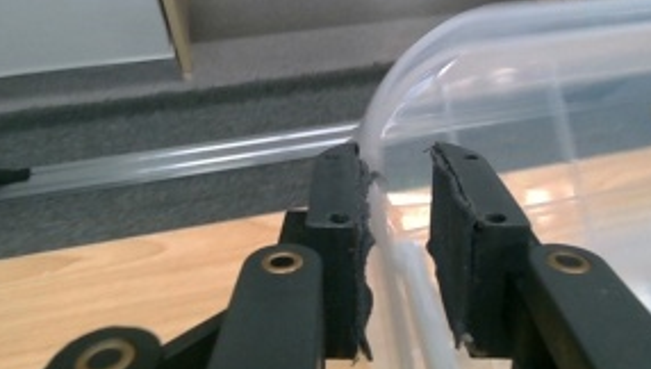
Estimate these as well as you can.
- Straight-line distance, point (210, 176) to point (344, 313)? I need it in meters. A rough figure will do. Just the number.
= 1.08
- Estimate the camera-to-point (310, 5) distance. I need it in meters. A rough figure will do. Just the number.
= 1.56
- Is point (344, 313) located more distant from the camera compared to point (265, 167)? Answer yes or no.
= no
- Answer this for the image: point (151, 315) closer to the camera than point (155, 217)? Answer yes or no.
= yes
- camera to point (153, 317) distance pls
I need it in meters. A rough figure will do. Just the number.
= 0.29
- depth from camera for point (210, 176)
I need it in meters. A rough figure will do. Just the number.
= 1.13
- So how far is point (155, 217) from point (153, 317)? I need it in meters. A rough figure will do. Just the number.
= 0.81
